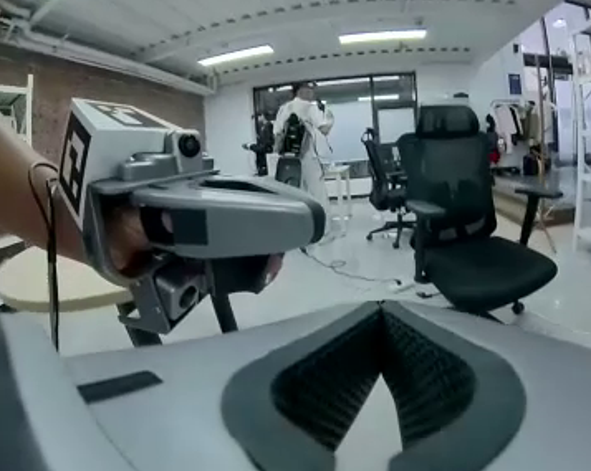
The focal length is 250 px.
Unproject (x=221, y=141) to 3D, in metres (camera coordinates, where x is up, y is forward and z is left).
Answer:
(2.010, 5.510, 1.738)

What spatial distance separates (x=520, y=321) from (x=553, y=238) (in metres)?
1.43

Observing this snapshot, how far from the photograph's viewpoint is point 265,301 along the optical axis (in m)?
1.86

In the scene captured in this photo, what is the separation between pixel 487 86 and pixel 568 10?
3571mm

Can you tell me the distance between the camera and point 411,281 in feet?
5.62

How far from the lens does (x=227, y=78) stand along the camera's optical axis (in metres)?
4.97

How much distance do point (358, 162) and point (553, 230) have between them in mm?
3867

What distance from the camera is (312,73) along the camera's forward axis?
4.49 m

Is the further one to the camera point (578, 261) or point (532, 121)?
point (532, 121)

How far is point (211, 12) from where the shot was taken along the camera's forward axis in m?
2.53

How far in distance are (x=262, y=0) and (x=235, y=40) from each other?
1202mm

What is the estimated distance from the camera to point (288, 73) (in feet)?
15.16

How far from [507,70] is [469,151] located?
16.213 feet

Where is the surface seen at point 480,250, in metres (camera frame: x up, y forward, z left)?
(-0.108, 0.955, -0.831)

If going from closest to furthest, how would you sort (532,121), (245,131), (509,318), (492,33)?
(509,318) → (492,33) → (532,121) → (245,131)

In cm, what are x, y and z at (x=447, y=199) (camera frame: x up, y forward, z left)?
(15.5, 105.4, -72.8)

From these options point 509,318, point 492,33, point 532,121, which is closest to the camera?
point 509,318

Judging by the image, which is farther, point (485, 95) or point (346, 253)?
point (485, 95)

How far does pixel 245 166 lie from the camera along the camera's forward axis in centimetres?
555.7

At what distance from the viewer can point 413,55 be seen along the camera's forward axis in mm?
3706

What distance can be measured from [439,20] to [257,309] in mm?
4345

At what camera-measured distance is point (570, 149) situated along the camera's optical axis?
335.9 centimetres

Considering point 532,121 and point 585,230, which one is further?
point 532,121
